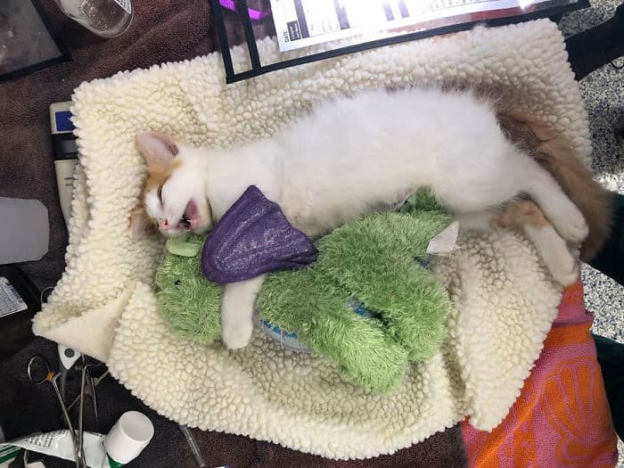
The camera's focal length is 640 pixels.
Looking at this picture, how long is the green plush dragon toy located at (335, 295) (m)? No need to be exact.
It comes to about 0.25 m.

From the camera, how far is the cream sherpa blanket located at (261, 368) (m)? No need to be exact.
It's 0.65 m away.

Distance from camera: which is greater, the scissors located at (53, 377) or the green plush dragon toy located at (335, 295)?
The scissors, I'd say.

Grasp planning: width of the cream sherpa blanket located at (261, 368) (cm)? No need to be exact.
Just about 41 cm.

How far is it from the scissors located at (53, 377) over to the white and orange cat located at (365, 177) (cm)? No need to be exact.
approx 37 cm

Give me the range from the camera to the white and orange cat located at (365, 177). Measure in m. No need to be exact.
Roughly 0.58 m.

